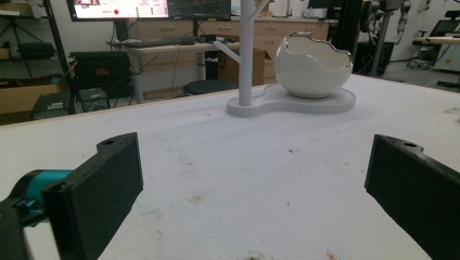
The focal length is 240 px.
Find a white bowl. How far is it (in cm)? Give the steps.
Position in the image: (314, 67)
Edges: (276, 52), (342, 84)
Size in the image = √((342 − 276)² + (84 − 52)²) = 73 px
True size ≈ 12.1 cm
Depth = focal length × true size ÷ size in the image = 240 × 12.1 ÷ 73 = 39.8 cm
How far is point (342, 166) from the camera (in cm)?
24.2
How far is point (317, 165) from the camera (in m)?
0.244
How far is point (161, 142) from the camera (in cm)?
28.7
